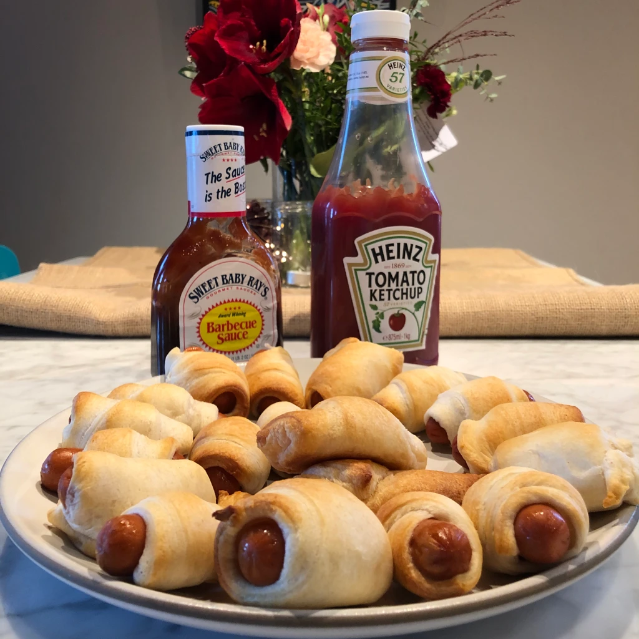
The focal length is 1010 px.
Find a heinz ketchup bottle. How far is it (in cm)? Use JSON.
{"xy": [377, 209], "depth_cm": 76.7}
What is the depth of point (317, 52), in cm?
92.6
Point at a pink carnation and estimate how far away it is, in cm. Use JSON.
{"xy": [313, 48], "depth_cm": 92.6}
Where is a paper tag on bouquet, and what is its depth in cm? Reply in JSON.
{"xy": [432, 135], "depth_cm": 102.4}
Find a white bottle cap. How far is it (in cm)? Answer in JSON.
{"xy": [380, 25], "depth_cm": 73.0}
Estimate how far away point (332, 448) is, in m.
0.556
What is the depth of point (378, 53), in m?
0.740
